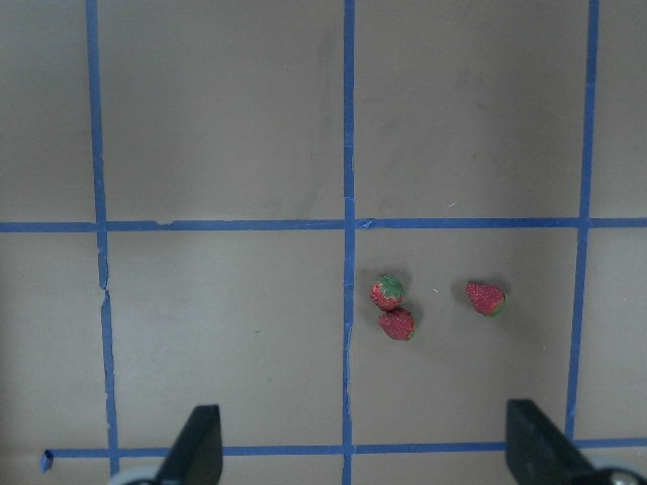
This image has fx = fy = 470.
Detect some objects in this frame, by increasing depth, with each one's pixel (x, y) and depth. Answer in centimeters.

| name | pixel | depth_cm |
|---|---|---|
| red strawberry | [387, 292] | 44.2 |
| red strawberry | [398, 322] | 44.9 |
| red strawberry | [488, 300] | 45.0 |

